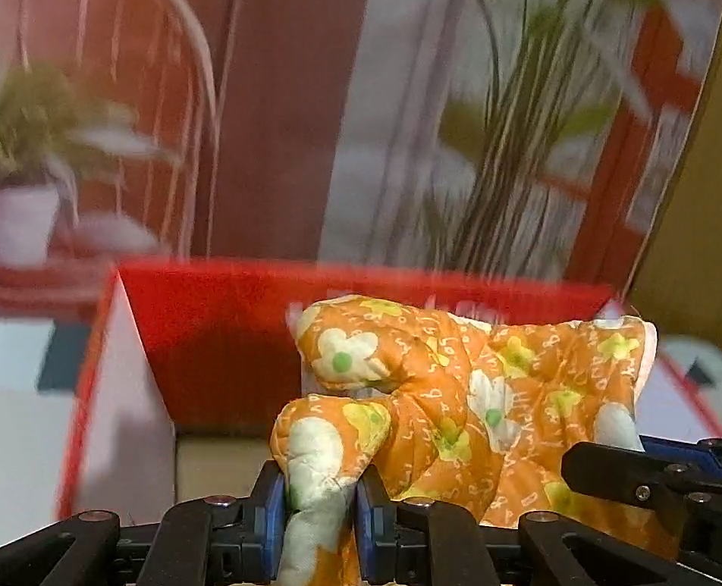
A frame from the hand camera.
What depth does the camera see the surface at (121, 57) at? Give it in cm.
About 43.2cm.
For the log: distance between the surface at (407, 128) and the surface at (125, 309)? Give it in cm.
They're about 34.6cm apart.
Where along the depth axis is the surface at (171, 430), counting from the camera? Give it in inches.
Looks like 12.6in.
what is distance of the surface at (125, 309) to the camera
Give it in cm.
The surface at (125, 309) sits about 27.1cm away.
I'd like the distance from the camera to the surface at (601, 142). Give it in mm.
About 562mm.
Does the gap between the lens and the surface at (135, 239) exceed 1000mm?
nope
